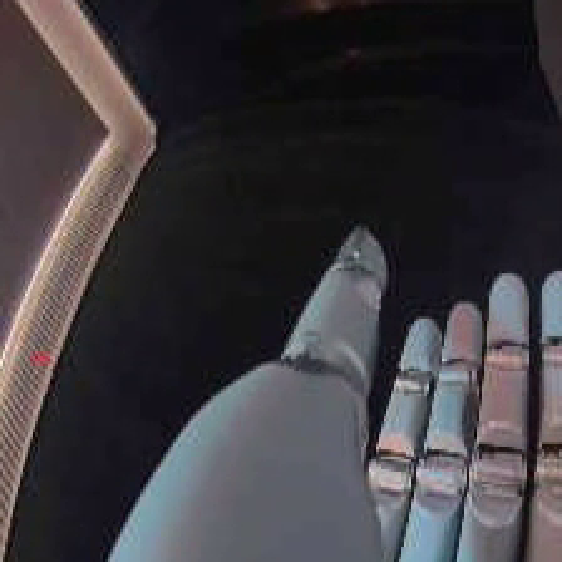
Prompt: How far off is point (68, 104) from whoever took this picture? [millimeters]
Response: 1499 millimeters.

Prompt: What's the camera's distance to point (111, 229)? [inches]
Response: 62.4 inches.

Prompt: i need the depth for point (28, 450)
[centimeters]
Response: 110.8 centimeters.

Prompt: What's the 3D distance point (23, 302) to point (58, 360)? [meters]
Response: 0.258 meters.

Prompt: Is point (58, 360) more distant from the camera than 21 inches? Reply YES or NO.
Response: YES.

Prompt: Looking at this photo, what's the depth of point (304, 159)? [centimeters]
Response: 112.7 centimeters.

